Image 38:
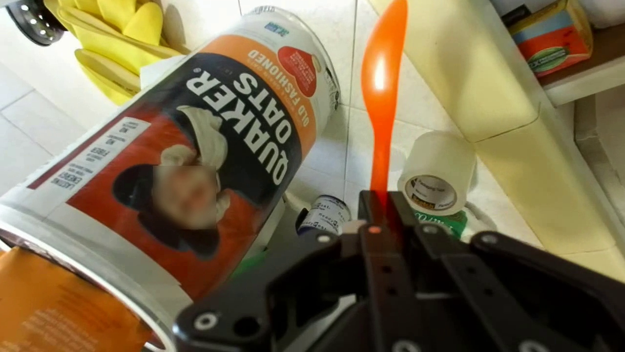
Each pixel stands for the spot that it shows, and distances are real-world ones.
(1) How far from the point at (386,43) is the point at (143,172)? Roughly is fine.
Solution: 13 centimeters.
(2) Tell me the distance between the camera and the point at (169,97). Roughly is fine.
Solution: 21 centimeters.
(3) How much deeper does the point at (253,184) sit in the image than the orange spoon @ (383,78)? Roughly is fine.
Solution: 9 centimeters.
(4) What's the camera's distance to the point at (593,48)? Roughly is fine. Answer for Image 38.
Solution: 35 centimeters.
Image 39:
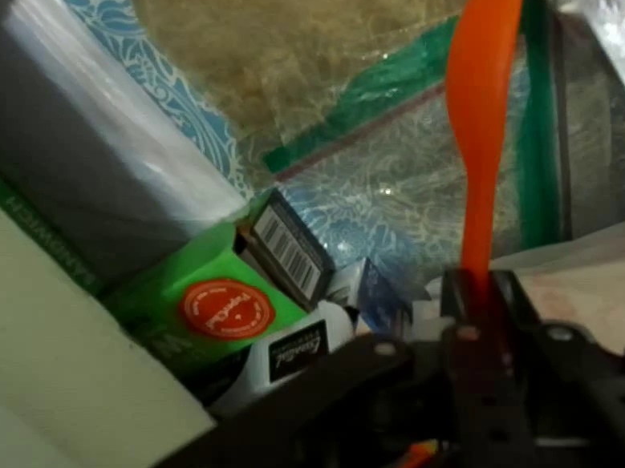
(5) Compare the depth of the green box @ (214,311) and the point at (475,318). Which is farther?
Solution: The green box @ (214,311).
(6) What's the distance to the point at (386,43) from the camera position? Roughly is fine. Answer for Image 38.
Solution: 14 centimeters.
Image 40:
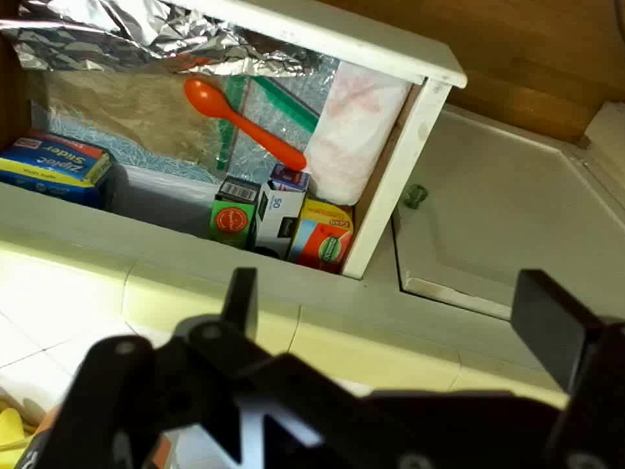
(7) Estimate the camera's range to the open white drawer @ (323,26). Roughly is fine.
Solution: 39 centimeters.
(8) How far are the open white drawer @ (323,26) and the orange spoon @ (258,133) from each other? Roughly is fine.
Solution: 17 centimeters.
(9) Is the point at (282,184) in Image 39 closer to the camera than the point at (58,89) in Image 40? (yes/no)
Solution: Yes.
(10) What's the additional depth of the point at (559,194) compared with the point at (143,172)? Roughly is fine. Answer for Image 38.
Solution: 12 centimeters.
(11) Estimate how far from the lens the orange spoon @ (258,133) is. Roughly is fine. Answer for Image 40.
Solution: 53 centimeters.
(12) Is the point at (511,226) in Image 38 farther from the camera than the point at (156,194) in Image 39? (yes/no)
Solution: Yes.
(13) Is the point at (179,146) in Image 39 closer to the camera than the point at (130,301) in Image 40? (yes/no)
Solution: Yes.
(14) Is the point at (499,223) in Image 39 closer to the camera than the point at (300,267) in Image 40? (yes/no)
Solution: Yes.
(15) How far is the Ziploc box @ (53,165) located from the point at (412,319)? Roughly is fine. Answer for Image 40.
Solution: 41 centimeters.
